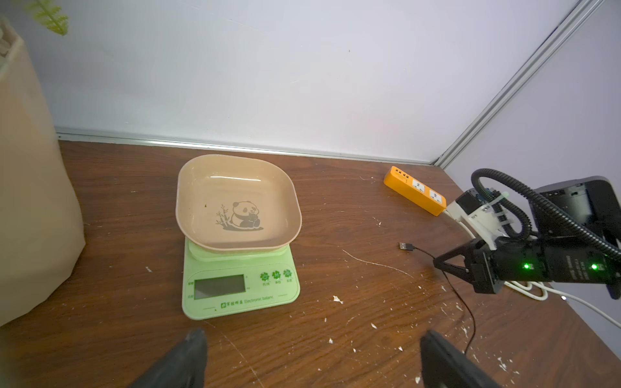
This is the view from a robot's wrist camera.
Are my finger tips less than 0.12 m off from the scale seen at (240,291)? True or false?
False
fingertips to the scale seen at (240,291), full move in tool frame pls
Left: 0.081 m, down: 0.102 m, forward: 0.122 m
